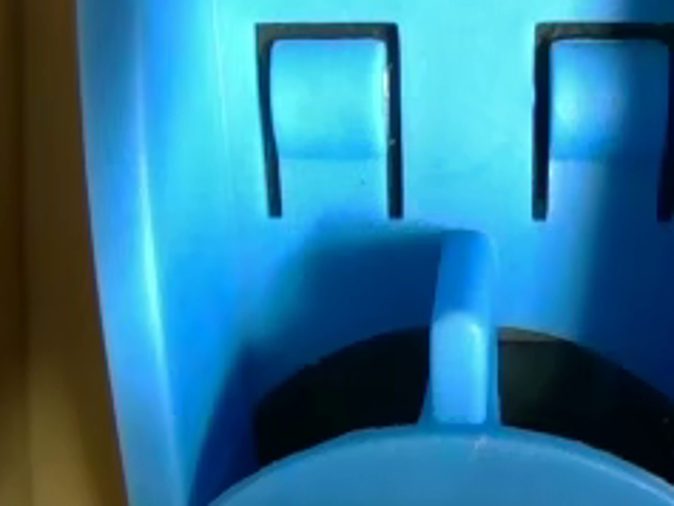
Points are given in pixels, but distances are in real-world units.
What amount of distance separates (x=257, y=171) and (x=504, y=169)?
21mm

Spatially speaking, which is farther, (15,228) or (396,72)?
(15,228)

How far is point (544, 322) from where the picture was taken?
0.256 ft

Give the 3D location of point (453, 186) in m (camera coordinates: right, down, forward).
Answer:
(0.010, -0.006, 0.077)

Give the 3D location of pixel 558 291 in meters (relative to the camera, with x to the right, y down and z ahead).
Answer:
(0.019, 0.003, 0.077)

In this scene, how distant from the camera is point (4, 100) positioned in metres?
0.165

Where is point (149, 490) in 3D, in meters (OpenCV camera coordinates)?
(-0.015, 0.019, 0.075)

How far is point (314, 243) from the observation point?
80 mm

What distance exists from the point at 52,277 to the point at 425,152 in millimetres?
118

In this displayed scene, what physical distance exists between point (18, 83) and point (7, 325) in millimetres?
44

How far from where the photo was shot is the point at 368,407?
8.1cm

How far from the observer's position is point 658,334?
0.076 meters

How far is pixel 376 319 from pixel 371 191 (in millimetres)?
11

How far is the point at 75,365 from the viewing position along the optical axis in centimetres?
18.3

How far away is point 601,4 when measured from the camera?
0.070 meters

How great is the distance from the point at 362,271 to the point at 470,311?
1.5cm

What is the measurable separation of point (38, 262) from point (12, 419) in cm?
3.0

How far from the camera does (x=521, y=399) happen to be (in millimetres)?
77

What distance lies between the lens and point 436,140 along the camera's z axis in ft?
0.248

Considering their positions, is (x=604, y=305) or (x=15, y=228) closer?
(x=604, y=305)
